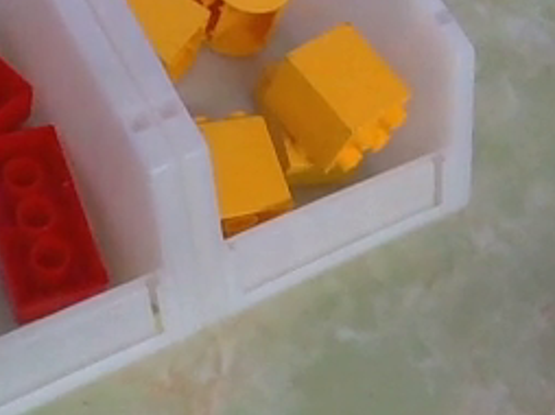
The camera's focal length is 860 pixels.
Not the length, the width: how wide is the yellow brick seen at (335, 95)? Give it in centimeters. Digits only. 4.8
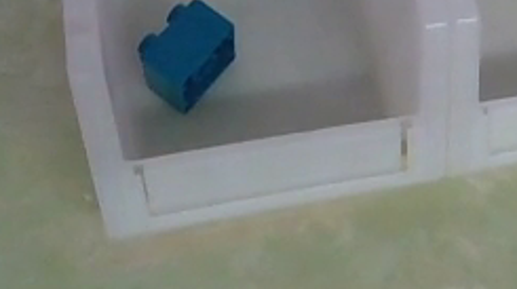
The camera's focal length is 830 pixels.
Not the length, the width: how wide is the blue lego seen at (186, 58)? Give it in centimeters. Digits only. 3.9
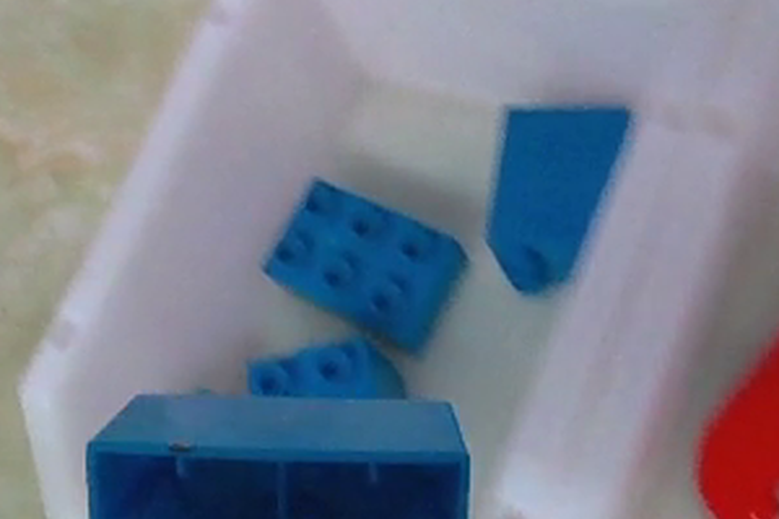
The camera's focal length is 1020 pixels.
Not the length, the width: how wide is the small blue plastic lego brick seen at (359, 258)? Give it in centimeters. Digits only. 3.2
